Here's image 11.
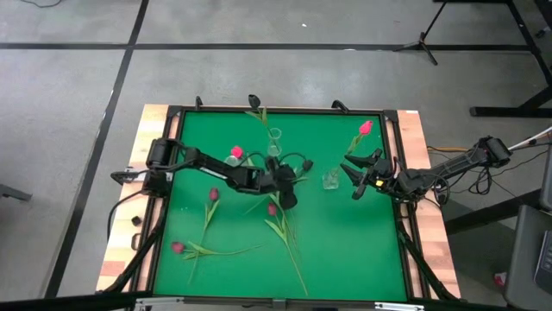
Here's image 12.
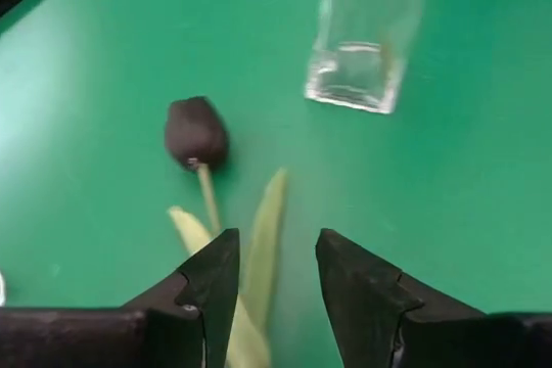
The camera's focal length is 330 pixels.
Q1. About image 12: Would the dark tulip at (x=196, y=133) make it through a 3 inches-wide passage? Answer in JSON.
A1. {"answer": true}

